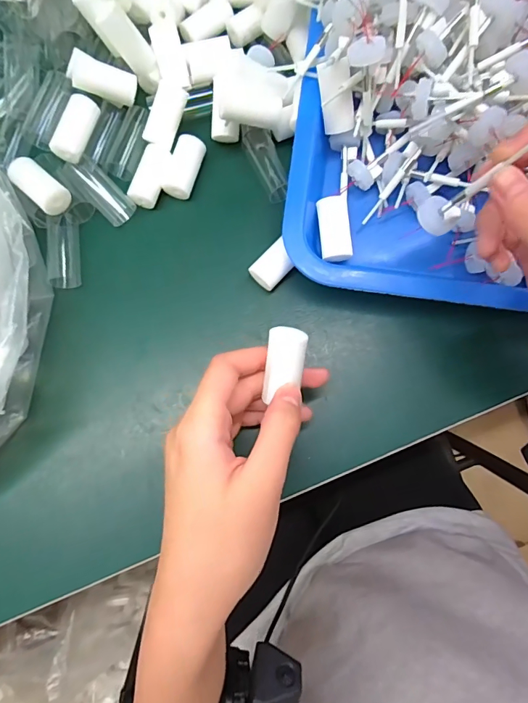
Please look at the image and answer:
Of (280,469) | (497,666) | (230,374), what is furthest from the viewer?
(497,666)

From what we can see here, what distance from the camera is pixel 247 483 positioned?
186 millimetres

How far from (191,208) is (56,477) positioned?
0.687ft

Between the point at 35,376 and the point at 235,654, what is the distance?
0.735 feet

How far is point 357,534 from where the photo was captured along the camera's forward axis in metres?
0.483

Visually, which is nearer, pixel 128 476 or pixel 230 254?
pixel 128 476

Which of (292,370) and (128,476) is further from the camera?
(128,476)

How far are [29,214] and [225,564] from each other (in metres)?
0.257

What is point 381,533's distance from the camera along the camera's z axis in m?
0.468

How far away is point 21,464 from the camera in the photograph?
10.73 inches

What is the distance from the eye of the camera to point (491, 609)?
0.299 m

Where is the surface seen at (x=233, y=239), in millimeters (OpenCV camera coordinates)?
(-22, -81, 299)

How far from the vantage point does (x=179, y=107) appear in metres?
0.287

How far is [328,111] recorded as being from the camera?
10.52 inches

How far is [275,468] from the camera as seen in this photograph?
18.8 cm

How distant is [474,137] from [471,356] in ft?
0.439

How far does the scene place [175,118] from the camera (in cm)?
29.0

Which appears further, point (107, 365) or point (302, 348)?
point (107, 365)

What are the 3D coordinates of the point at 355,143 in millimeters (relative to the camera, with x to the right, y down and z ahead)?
(63, -144, 285)

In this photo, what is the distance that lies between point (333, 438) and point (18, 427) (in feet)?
0.690

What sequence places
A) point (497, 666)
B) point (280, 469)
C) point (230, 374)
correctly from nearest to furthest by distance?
point (280, 469)
point (230, 374)
point (497, 666)

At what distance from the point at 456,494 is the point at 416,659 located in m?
0.321

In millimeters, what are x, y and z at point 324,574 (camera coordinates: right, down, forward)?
(64, 236, 435)
